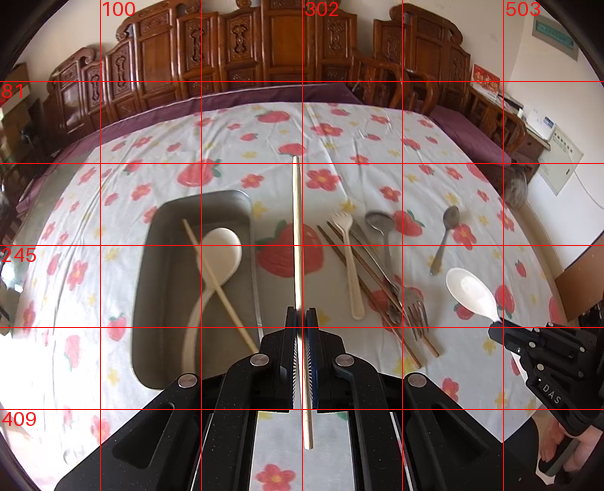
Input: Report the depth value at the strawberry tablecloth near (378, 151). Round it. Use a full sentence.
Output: Looking through the camera, the strawberry tablecloth near (378, 151) is about 41 centimeters away.
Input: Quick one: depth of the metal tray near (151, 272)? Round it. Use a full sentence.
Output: The distance between the lens and the metal tray near (151, 272) is 21 centimeters.
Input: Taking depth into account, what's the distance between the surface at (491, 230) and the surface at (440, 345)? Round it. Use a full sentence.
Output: The distance of the surface at (491, 230) from the surface at (440, 345) is about 26 centimeters.
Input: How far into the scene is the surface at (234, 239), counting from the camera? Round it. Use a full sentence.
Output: The scene depth at the surface at (234, 239) is 24 centimeters.
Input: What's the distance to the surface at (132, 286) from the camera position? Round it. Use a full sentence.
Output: Measured from the camera, the surface at (132, 286) is 24 centimeters away.
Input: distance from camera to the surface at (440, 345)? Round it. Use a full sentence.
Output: Along the camera's viewing axis, the surface at (440, 345) is 22 centimeters out.
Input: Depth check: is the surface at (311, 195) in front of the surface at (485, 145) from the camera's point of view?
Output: yes
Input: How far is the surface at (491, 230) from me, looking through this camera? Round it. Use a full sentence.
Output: The surface at (491, 230) is at a depth of 32 centimeters.
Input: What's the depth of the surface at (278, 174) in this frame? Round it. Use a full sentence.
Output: The scene depth at the surface at (278, 174) is 35 centimeters.
